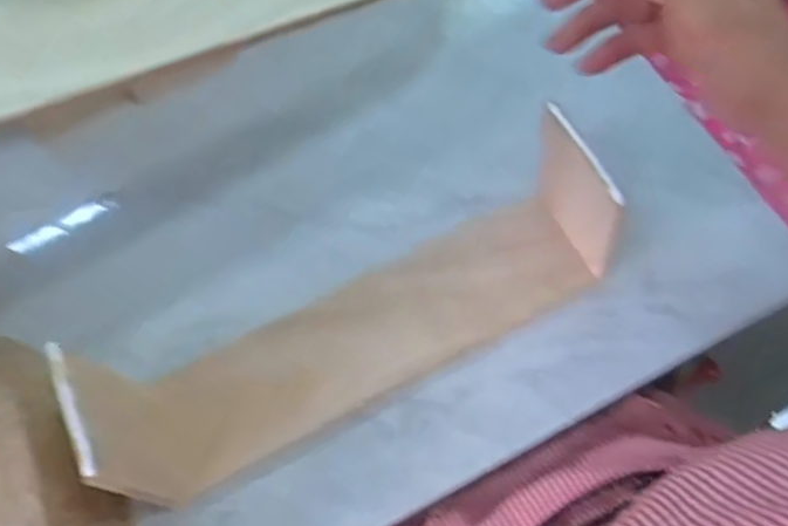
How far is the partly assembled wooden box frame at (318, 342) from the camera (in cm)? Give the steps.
Edges: (71, 447), (615, 187)
Real size ≈ 39.9 cm
Size in the image = √((615 − 71)² + (447 − 187)²) = 603 px
Focal length ≈ 740 px
Depth = focal length × real size ÷ size in the image = 740 × 39.9 ÷ 603 = 49.0 cm
